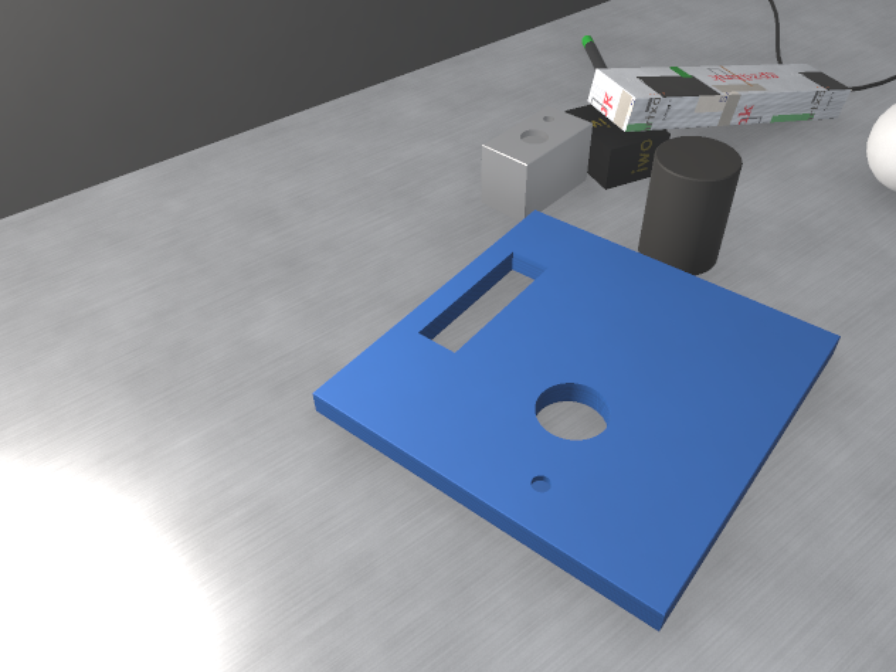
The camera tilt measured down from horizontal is 44°.
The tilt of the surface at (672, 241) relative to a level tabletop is 90°.
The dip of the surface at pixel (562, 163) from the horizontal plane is 90°.
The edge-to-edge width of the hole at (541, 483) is 1 centimeter.
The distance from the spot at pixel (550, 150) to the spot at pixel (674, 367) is 18 centimeters.
